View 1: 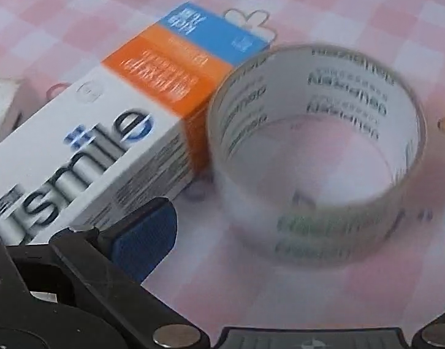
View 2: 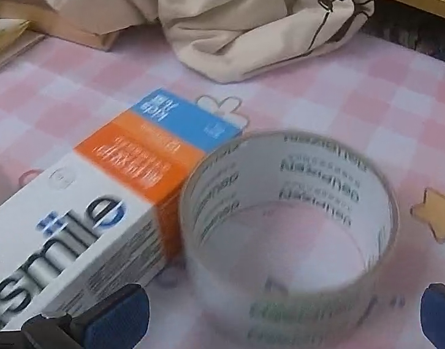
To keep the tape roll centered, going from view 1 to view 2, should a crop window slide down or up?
down

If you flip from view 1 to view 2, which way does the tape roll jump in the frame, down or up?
down

